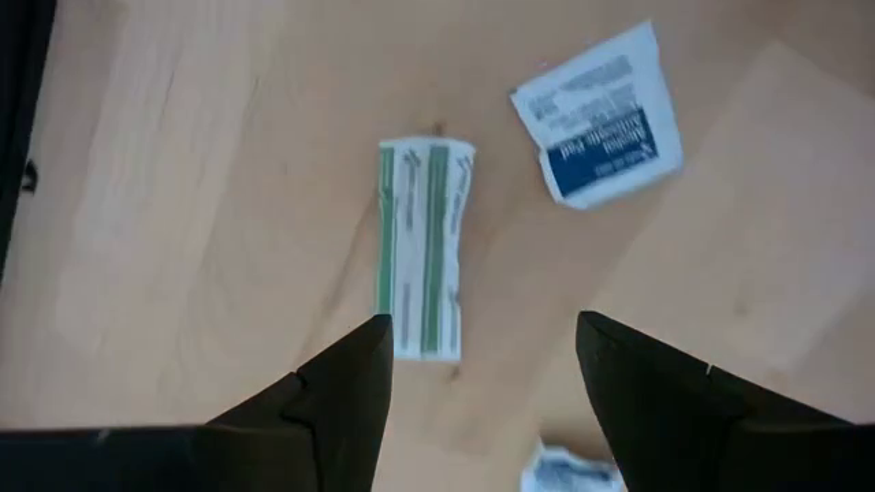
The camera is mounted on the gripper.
**Quick check: fingertips to the narrow green-white strip, along the approach axis, how far? Round it.**
0.06 m

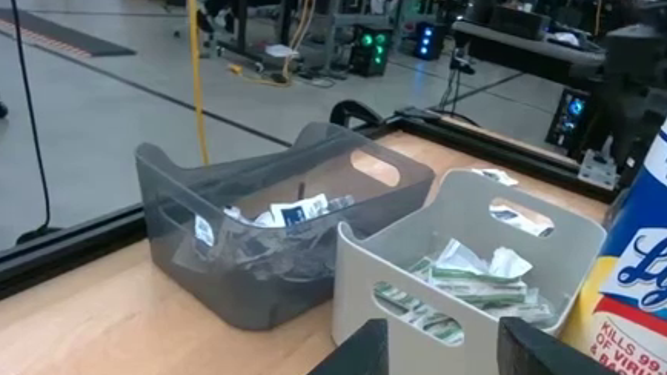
**Quick check: fingertips to the matte grey tray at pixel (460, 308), along the approach axis, how far? Round it.**
0.13 m

